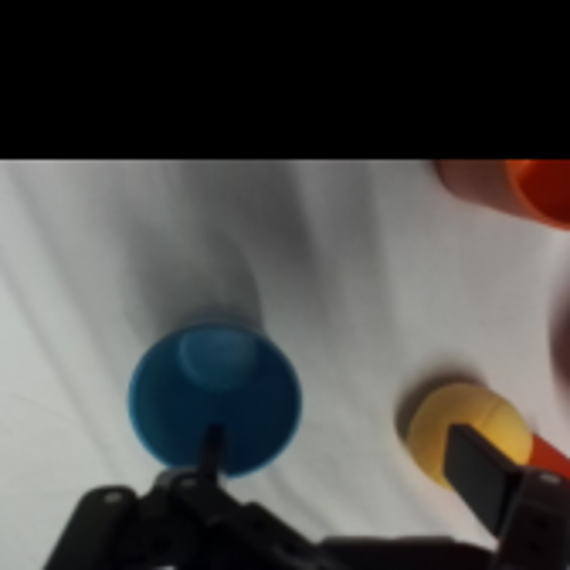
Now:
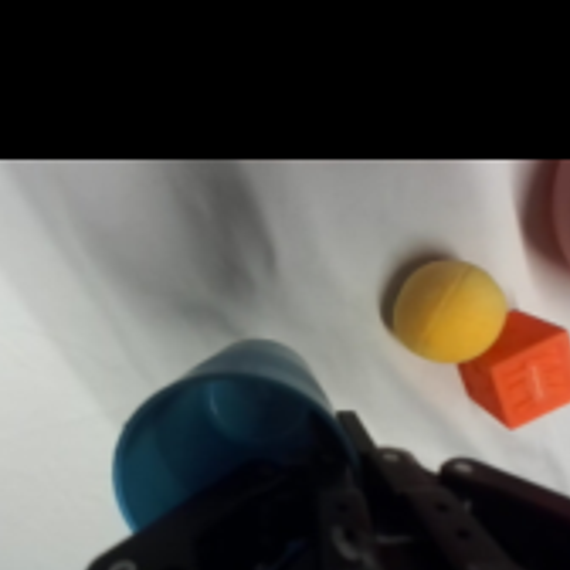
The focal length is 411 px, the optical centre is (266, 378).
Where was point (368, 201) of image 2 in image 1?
[396, 315]
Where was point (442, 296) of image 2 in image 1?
hidden
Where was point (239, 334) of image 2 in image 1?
hidden
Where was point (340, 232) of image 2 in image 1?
[364, 342]
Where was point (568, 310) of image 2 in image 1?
out of view
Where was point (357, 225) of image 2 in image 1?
[383, 337]
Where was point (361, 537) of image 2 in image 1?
on the gripper
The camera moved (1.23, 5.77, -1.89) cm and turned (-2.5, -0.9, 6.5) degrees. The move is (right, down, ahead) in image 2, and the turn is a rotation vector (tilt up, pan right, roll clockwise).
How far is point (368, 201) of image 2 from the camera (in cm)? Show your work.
Match in image 1: (396, 315)
Lens distortion: small
Corrected for the turn = (396, 315) rotated by (2.5, 0.9, -6.5) degrees = (395, 281)
Shift in y = 281 - 201 = 80 px
Pixels from centre = 281 - 378 = -97 px
Depth = (focal length · move down - pixels from centre · move ahead) / shift = (411 · 5.77 - (-97) · (-1.89)) / 80 = (2371.47 - 183.33) / 80 = 2188.14 / 80 = 27.4 cm
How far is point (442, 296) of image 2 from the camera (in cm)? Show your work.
Match in image 1: hidden, so can't triangulate
Estimated depth ≈ 25.0 cm
